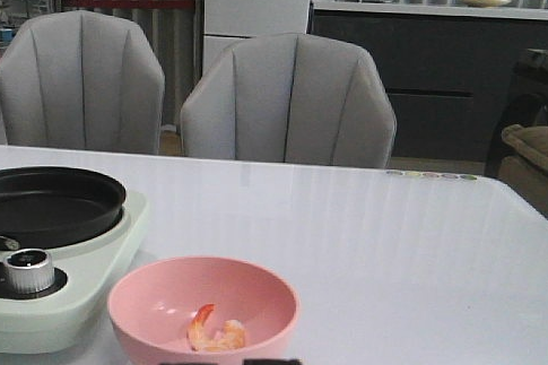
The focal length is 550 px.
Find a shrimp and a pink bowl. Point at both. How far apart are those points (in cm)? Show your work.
Shrimp: at (228, 339), depth: about 41.2 cm
Pink bowl: at (154, 304), depth: about 42.2 cm
Difference in the image plane: about 6.2 cm
Depth difference = 42.2 - 41.2 = 1.0 cm
Total distance = sqrt(difference in the image plane^2 + depth difference^2) = sqrt(6.2^2 + 1.0^2) = 6.3 cm
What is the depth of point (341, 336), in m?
0.457
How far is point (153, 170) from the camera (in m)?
0.833
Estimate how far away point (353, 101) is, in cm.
123.7
